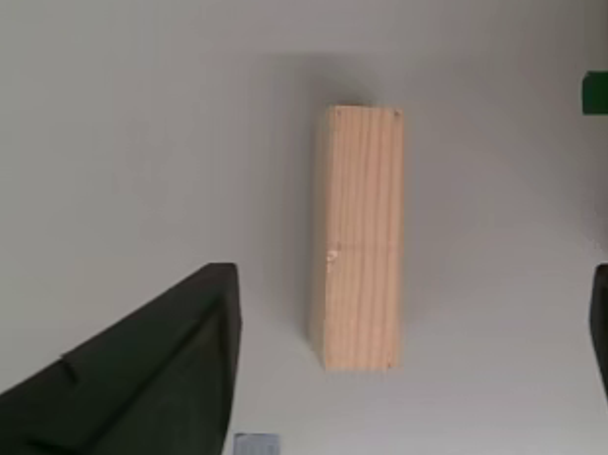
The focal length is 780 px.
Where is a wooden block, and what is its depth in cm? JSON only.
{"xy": [357, 226], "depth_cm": 36.3}
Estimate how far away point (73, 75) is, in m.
0.407
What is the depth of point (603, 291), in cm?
10.4
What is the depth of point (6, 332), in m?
0.398
